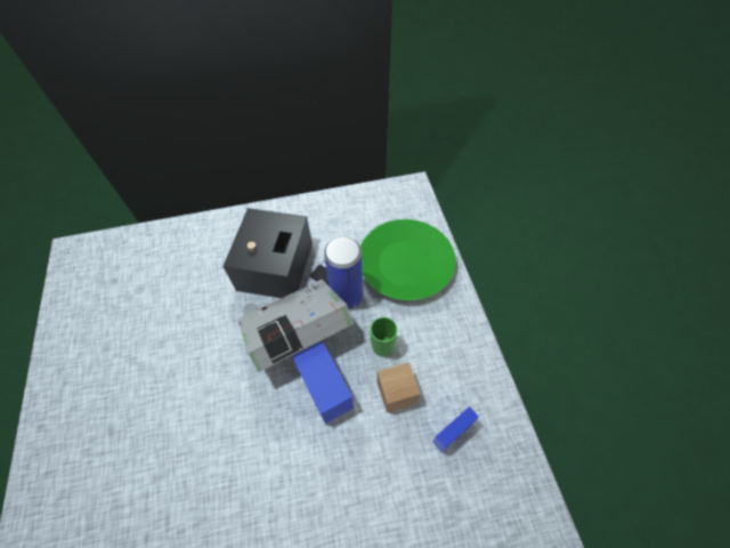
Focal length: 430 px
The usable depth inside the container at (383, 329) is 6 centimetres.
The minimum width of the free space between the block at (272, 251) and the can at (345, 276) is 6 centimetres.
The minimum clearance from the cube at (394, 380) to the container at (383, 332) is 3 centimetres.
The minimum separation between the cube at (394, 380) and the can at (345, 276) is 12 centimetres.
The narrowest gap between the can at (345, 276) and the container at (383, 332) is 6 centimetres.
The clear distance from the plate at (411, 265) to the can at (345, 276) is 1 centimetre.
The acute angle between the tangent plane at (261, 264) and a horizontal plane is 0°.
